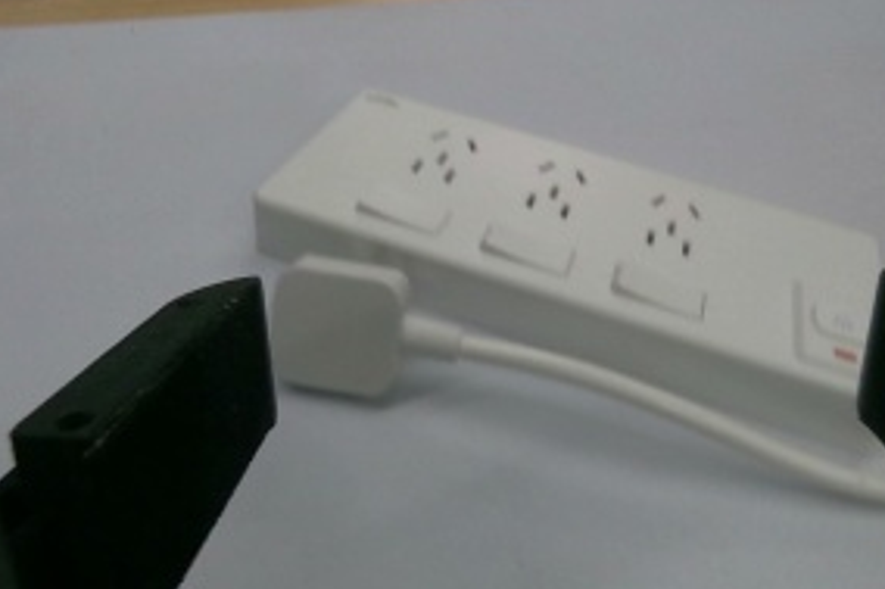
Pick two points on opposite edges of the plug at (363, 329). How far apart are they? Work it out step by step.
Real size ≈ 3.9 cm
Opposite edges: (352, 397), (375, 265)
Size in the image = √((375 - 352)² + (397 - 265)²) = 134 px
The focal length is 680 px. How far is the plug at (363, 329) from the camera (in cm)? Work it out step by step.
Depth = focal length × real size / size in the image = 680 × 3.9 / 134 = 19.8 cm
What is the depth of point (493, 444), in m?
0.194
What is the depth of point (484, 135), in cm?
27.0
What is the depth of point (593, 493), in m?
0.186
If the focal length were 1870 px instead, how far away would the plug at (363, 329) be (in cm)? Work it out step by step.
Depth = focal length × real size / size in the image = 1870 × 3.9 / 134 = 54.4 cm
